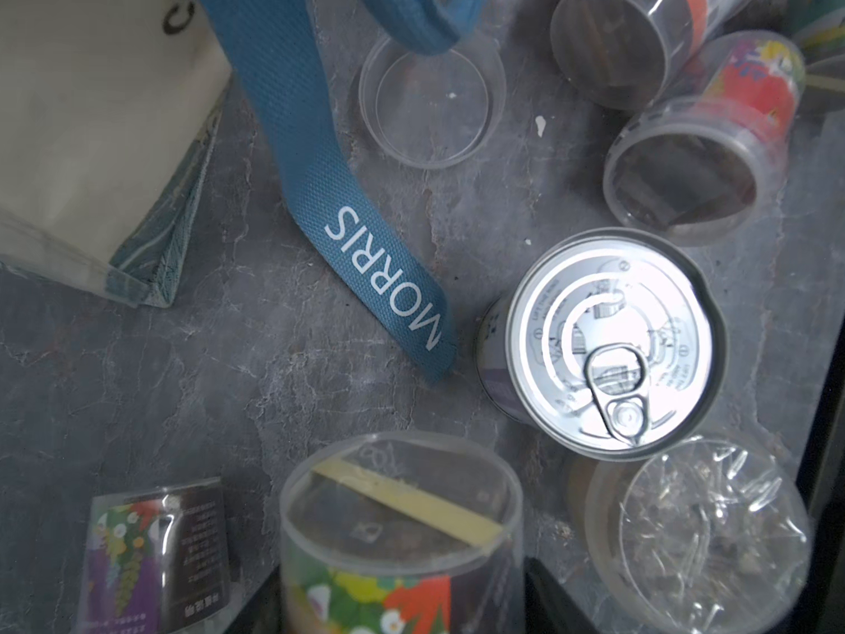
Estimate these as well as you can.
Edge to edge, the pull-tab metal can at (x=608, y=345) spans 75 mm.
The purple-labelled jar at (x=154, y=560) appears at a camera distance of 165 mm.
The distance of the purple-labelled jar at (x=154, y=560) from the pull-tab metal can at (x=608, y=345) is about 205 mm.
